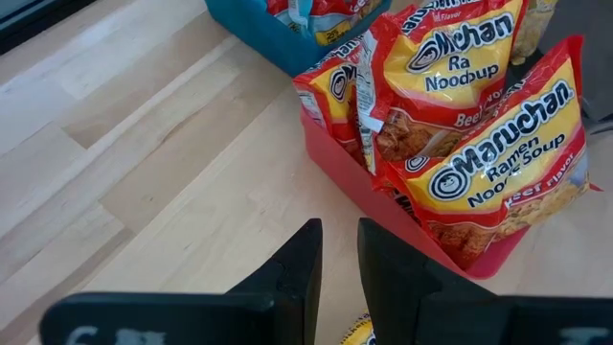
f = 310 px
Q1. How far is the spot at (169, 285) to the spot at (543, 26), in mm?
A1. about 447 mm

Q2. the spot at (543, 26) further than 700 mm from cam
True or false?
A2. false

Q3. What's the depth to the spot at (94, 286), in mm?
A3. about 233 mm

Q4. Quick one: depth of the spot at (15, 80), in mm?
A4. about 296 mm

